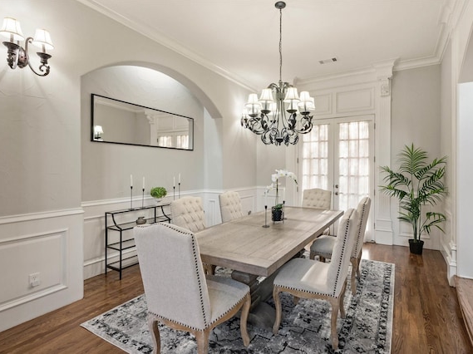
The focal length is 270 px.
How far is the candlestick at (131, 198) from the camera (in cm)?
375.2
